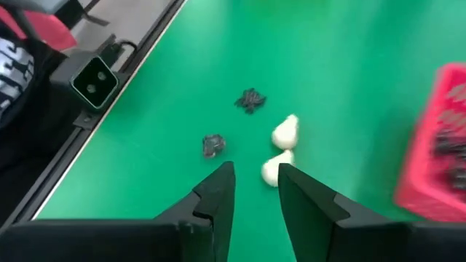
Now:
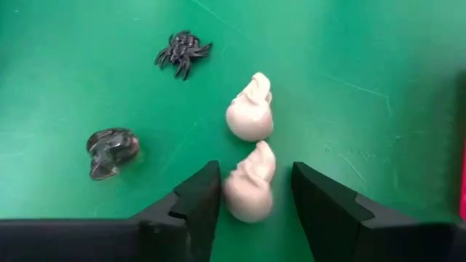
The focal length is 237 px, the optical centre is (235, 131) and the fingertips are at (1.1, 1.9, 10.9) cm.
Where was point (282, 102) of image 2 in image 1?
[304, 131]
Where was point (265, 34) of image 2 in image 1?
[298, 94]
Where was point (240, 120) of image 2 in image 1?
[278, 137]
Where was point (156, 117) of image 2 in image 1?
[234, 132]
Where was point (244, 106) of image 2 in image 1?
[281, 131]
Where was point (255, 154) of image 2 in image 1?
[282, 155]
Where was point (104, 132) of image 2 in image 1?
[210, 136]
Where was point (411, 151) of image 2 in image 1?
[373, 167]
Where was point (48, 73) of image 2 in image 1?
[178, 106]
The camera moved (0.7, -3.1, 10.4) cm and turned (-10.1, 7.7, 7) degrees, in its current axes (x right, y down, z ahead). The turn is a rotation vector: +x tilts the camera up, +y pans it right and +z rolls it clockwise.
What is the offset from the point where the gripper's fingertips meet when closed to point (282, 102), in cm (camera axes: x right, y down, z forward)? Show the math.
In image 1: (304, 131)
Lens distortion: small
With the camera's turn undone = (304, 131) rotated by (10.1, -7.7, -7) degrees = (268, 83)
Parallax in y = 83 - 102 = -19 px
Pixels from centre = 83 - 131 = -48 px
Depth = (focal length · move down - pixels from centre · move ahead) / parallax = (237 · (-3.1) - (-48) · 10.4) / (-19) = (-734.7 - (-499.2)) / (-19) = -235.5 / (-19) = 12.4 cm
Right of the camera = (x - centre x) · depth / focal length = (282 - 235) · 12.4 / 237 = 2.5 cm
Down from the camera = (y - centre y) · depth / focal length = (102 - 131) · 12.4 / 237 = -1.5 cm
From the fingertips = (right, down, depth) - fingertips = (2.5, -1.5, 12.4) - (1.1, 1.9, 10.9) = (1.4, -3.4, 1.5) cm
Would the fingertips close on that exact spot? no
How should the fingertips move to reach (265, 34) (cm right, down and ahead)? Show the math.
In image 1: (298, 94)
Lens distortion: small
With the camera's turn undone = (298, 94) rotated by (10.1, -7.7, -7) degrees = (259, 45)
Parallax in y = 45 - 34 = 11 px
Pixels from centre = 45 - 131 = -86 px
Depth = (focal length · move down - pixels from centre · move ahead) / parallax = (237 · (-3.1) - (-86) · 10.4) / 11 = (-734.7 - (-894.4)) / 11 = 159.7 / 11 = 14.5 cm
Right of the camera = (x - centre x) · depth / focal length = (265 - 235) · 14.5 / 237 = 1.8 cm
Down from the camera = (y - centre y) · depth / focal length = (34 - 131) · 14.5 / 237 = -5.9 cm
From the fingertips = (right, down, depth) - fingertips = (1.8, -5.9, 14.5) - (1.1, 1.9, 10.9) = (0.7, -7.8, 3.6) cm
Would the fingertips close on that exact spot? no
